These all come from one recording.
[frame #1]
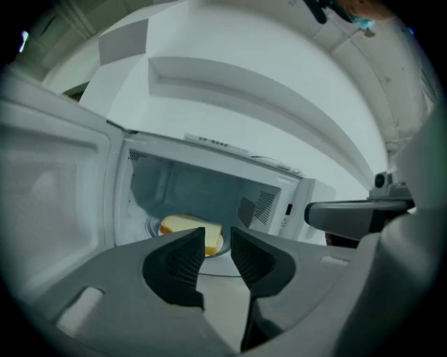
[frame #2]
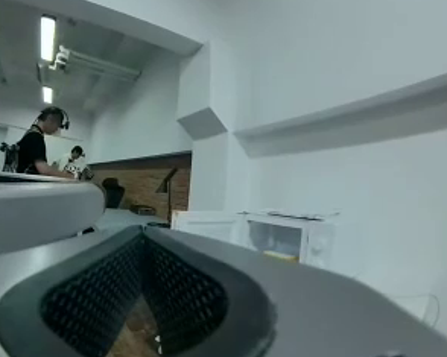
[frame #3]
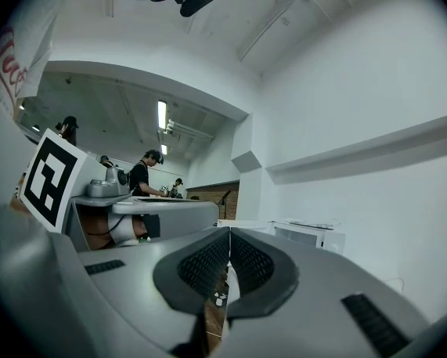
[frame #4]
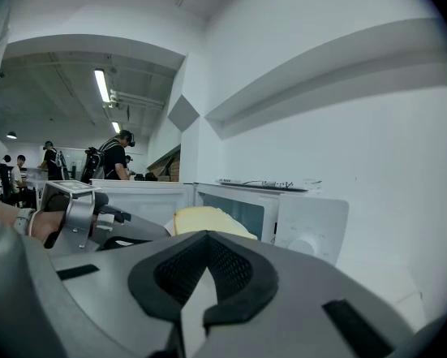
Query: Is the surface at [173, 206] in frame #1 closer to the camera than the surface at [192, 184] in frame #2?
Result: Yes
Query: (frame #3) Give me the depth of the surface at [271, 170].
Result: Roughly 1168mm
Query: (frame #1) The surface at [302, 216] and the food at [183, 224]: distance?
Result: Roughly 247mm
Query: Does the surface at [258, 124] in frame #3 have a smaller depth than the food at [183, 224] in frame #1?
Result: No
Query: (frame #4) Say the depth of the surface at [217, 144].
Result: Roughly 889mm
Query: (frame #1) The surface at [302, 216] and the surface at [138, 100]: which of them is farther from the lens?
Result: The surface at [138, 100]
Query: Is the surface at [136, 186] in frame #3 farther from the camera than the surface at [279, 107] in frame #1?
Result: Yes
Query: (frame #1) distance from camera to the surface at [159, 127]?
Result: Roughly 465mm
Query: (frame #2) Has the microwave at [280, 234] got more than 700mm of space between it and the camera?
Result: Yes
